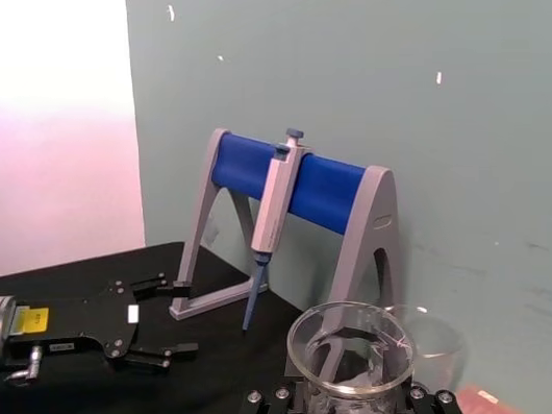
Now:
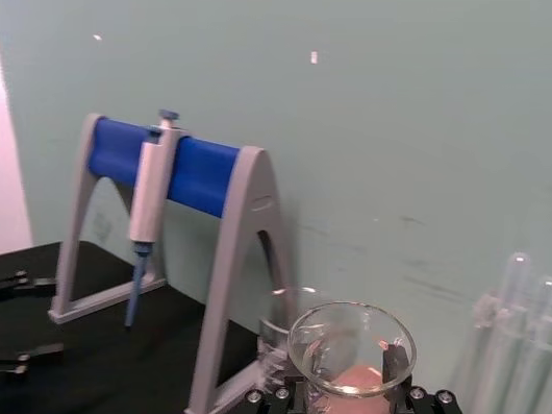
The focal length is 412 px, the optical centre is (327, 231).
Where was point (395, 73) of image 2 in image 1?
[530, 94]
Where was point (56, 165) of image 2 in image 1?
[173, 173]
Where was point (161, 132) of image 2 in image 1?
[289, 150]
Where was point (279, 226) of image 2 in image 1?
[395, 245]
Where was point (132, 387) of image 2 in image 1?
[245, 388]
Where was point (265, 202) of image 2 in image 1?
[385, 221]
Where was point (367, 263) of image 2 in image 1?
[483, 286]
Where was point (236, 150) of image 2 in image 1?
[362, 169]
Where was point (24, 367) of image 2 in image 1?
[168, 362]
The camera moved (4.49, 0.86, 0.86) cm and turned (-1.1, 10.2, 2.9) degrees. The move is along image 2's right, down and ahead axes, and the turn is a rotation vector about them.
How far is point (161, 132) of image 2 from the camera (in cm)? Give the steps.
Match in image 1: (289, 150)
Lens distortion: small
Without the rotation = (289, 150) rotated by (1.1, -10.2, -2.9) degrees = (208, 143)
Shift in x = 208 − 161 = 47 px
Pixels from centre = 208 − 327 = -119 px
Depth = (focal length × move right − pixels from centre × move ahead) / shift = (412 × 4.49 − (-119) × 0.86) / 47 = (1849.88 − (-102.34)) / 47 = 1952.22 / 47 = 41.5 cm
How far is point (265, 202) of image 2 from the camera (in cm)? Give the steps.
Match in image 1: (385, 221)
Lens distortion: small
Without the rotation = (385, 221) rotated by (1.1, -10.2, -2.9) degrees = (311, 212)
Shift in x = 311 − 265 = 46 px
Pixels from centre = 311 − 327 = -16 px
Depth = (focal length × move right − pixels from centre × move ahead) / shift = (412 × 4.49 − (-16) × 0.86) / 46 = (1849.88 − (-13.76)) / 46 = 1863.64 / 46 = 40.5 cm
